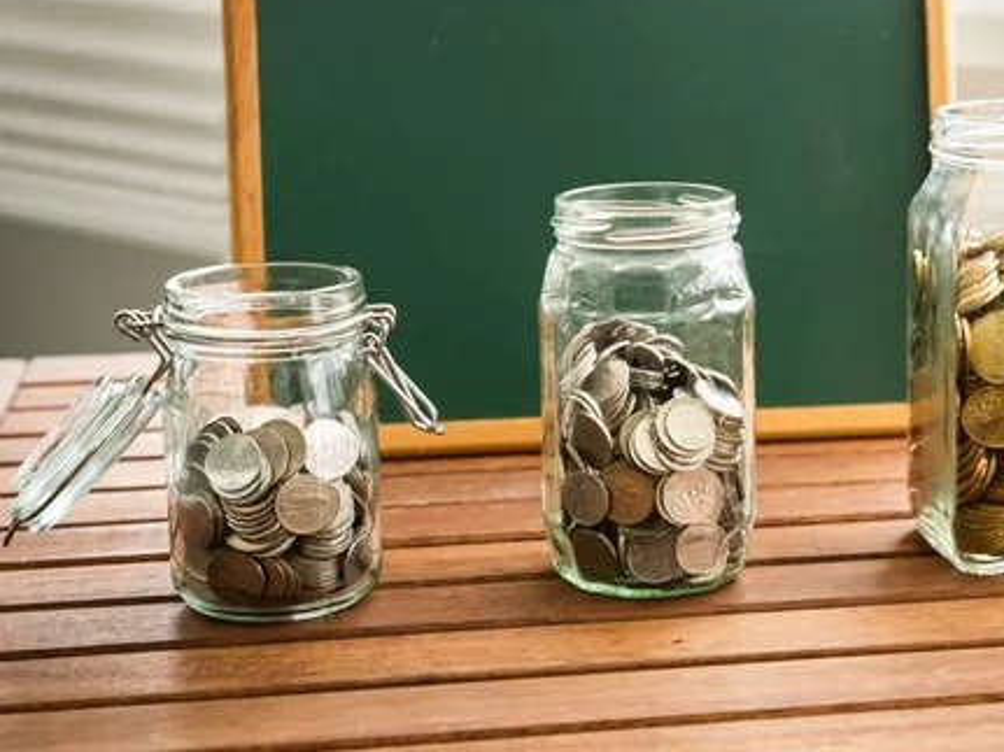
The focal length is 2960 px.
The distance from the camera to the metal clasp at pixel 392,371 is one hundred centimetres.
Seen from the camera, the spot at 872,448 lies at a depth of one hundred twelve centimetres.
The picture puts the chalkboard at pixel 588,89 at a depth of one hundred twelve centimetres.
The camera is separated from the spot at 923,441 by one hundred centimetres.
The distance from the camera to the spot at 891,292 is one hundred thirteen centimetres.
